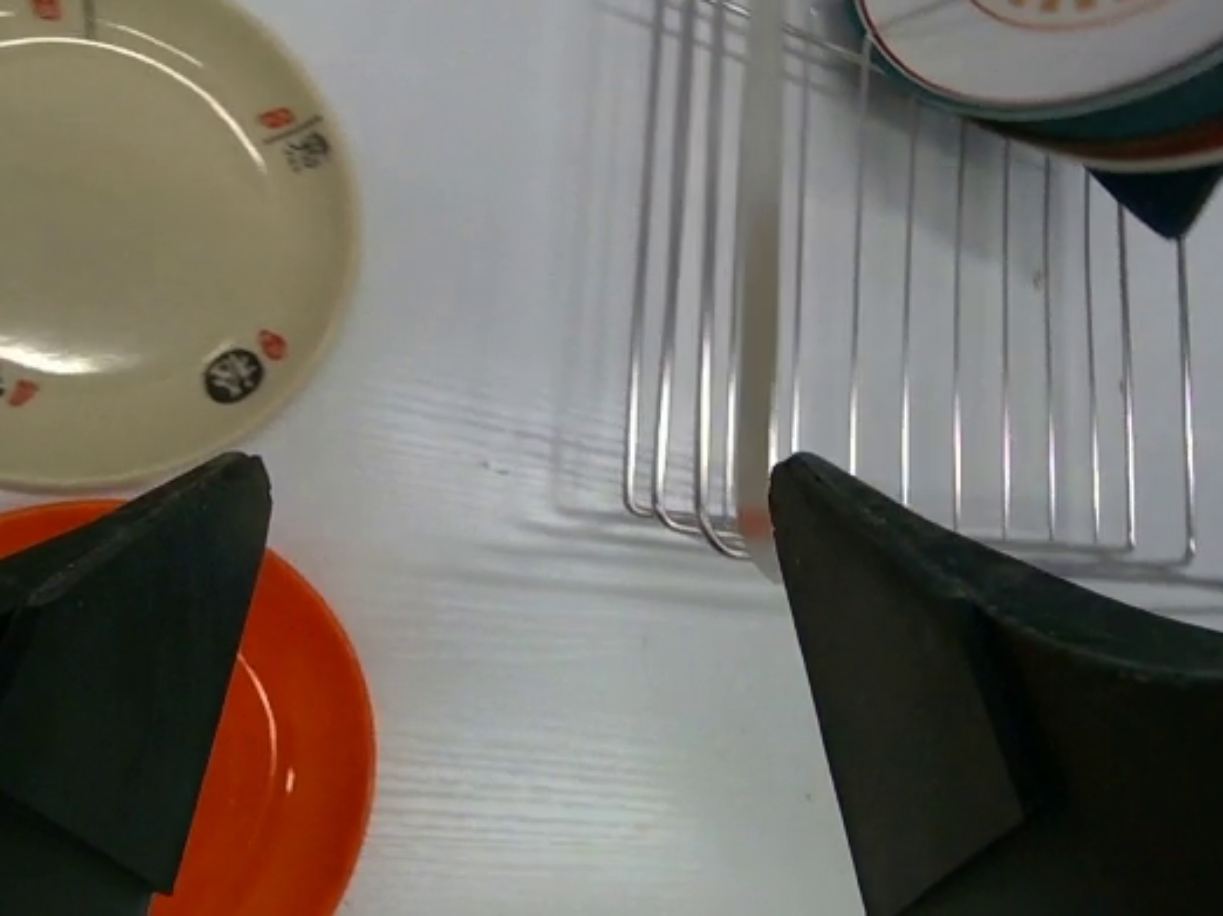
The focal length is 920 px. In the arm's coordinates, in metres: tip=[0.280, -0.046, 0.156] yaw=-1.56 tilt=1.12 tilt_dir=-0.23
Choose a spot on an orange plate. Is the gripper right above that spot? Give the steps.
Orange plate: pixel (303, 729)
Where the gripper would land: (322, 496)
Offset right in the image ≈ -0.005 m
Offset up in the image ≈ -0.065 m
Image right, in the arm's axes = (cos(yaw), sin(yaw)) = (cos(-1.56), sin(-1.56)) = (0.011, -1.000)
Image up, in the arm's axes = (-sin(yaw), cos(yaw)) = (1.000, 0.011)
Move = offset right × image right + offset up × image up = -0.005 × (0.011, -1.000) + (-0.065) × (1.000, 0.011) = (-0.065, 0.004) m
New position = tip + move = (0.280, -0.046) + (-0.065, 0.004) = (0.215, -0.042) m
Distance to move = √((-0.065)² + 0.004²) = 0.065 m
Lined up (within 0.02 m)? 0.065 ≥ 0.02, so no
